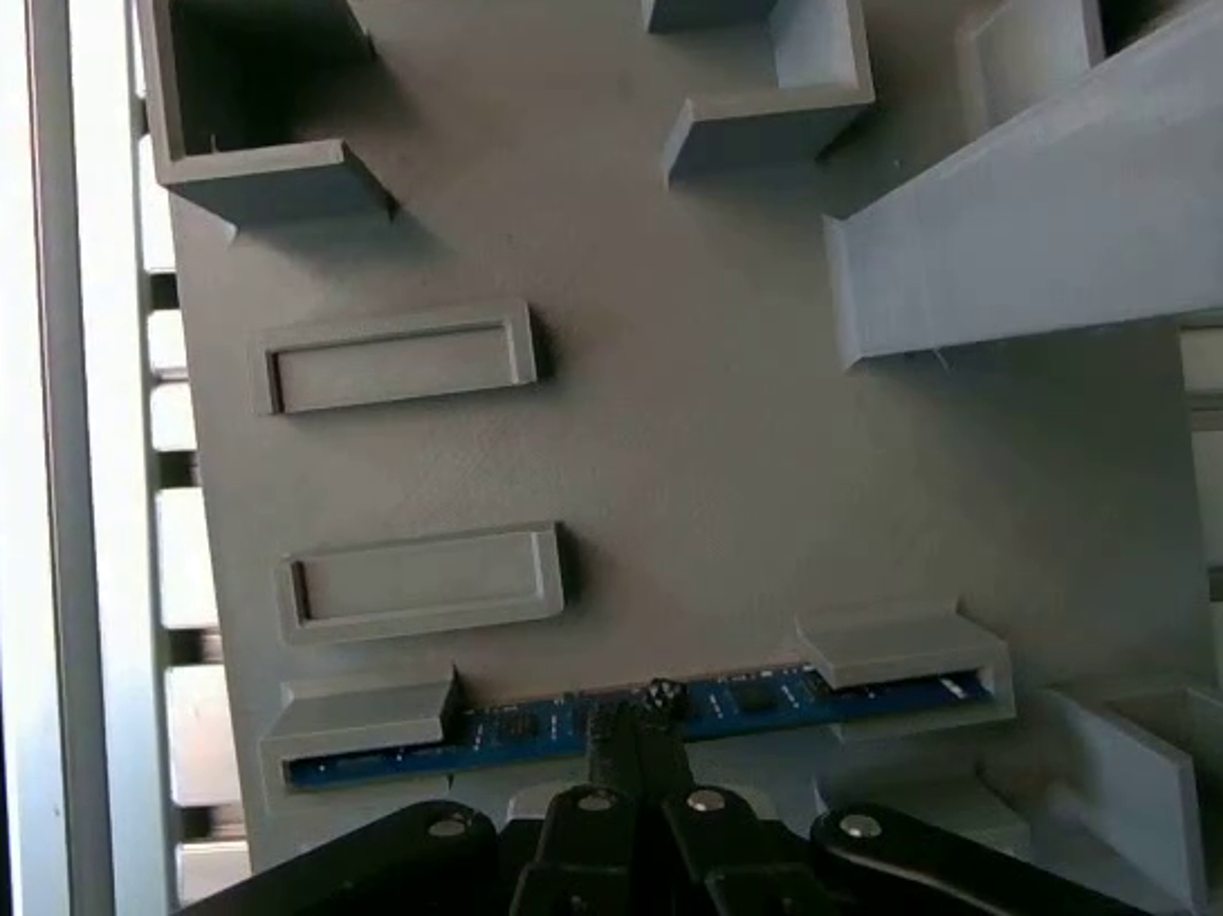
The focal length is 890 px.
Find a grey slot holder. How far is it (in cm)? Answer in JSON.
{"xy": [479, 578], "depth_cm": 18.2}
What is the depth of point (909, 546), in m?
0.194
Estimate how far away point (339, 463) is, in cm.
19.1
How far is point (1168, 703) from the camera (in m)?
0.187
